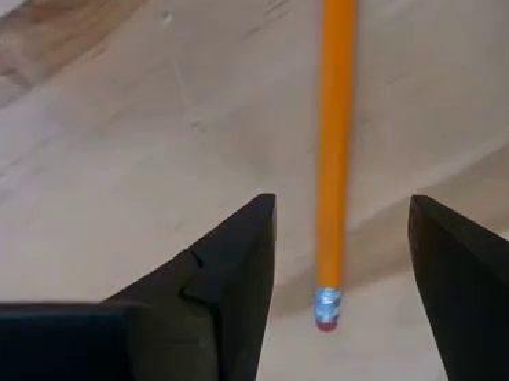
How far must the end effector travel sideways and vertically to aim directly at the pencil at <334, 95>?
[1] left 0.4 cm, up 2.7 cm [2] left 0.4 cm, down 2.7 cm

[1]

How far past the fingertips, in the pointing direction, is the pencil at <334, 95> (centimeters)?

1.3 cm

